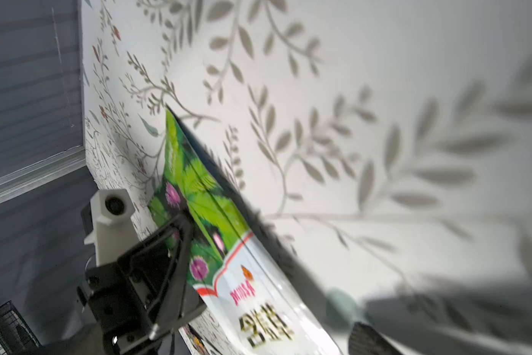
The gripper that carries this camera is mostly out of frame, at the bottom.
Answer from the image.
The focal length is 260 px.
How far does the TCP still need to travel forward to reach the level of the green-leaved seed packet seen at (231, 254)?
Options: 31 millimetres | 53 millimetres | 11 millimetres | 19 millimetres
53 millimetres
